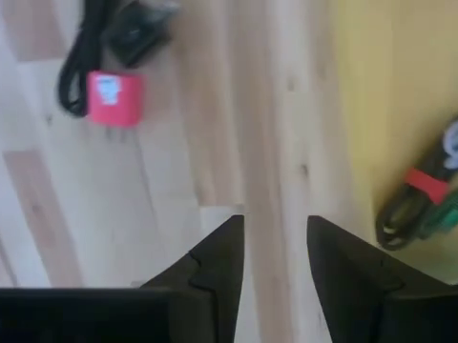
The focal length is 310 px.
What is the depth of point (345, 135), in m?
0.265
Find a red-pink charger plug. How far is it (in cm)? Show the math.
Pixel: (115, 90)
Edges: (88, 97), (142, 102)
Size in the image = sqrt((142 - 88)^2 + (102 - 97)^2) = 54 px
Actual size ≈ 4.1 cm
Distance = focal length * actual size / size in the image = 310 * 4.1 / 54 = 23.5 cm
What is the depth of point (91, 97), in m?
0.233
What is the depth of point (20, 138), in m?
0.281
